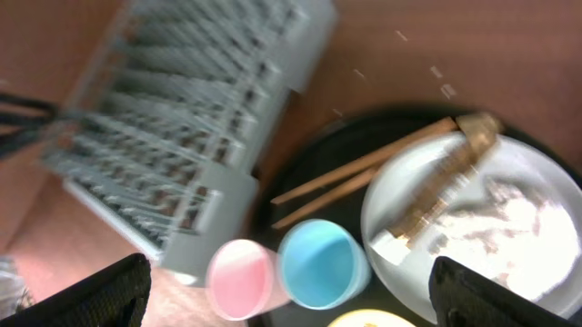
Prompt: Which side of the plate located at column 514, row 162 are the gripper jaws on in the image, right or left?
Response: left

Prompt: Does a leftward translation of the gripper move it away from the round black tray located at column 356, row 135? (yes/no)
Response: yes

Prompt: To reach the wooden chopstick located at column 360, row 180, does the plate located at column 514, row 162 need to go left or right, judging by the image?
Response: left

